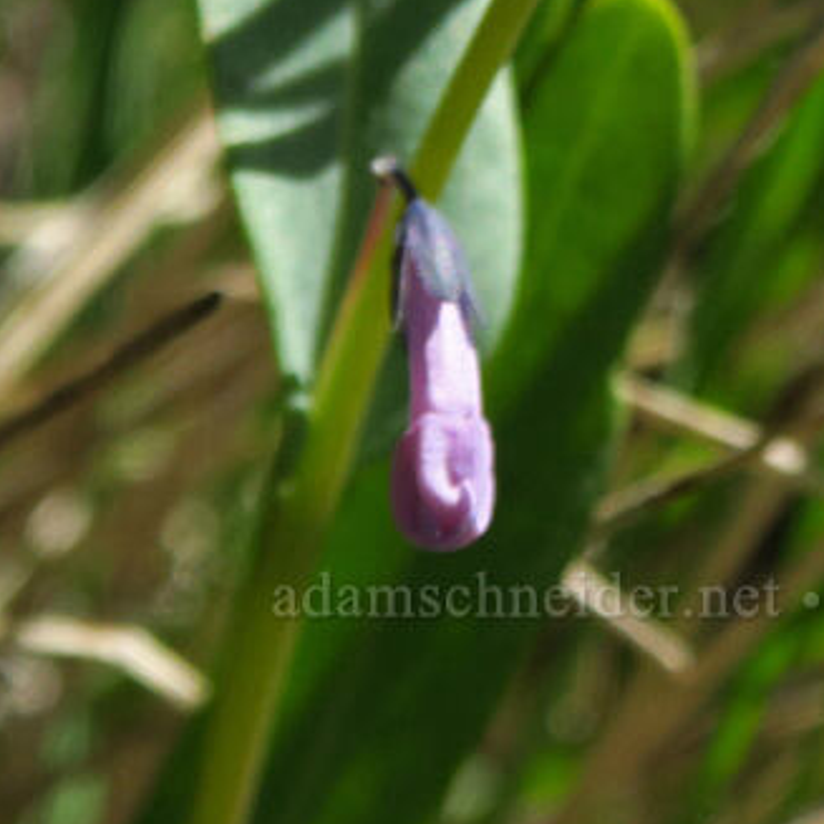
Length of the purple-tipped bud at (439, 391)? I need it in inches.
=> 0.4 inches
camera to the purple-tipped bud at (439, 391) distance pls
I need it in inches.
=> 3.8 inches
